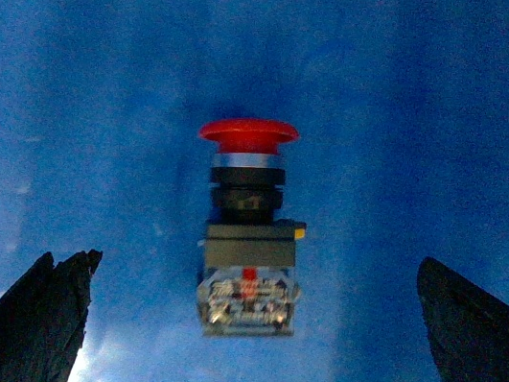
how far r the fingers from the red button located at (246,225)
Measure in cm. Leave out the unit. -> 5.4
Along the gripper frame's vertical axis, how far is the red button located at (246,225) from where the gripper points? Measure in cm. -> down by 2.2
